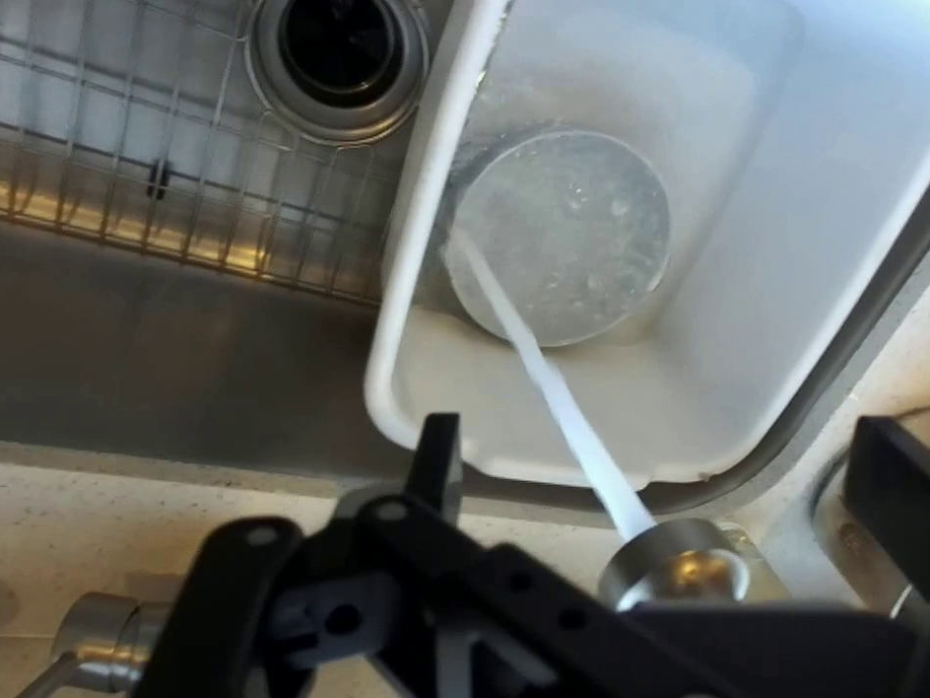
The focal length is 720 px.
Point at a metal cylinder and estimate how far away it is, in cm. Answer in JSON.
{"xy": [679, 563], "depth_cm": 24.5}
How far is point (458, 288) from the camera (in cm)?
54.0
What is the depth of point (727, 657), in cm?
8.7
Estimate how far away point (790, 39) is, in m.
0.543
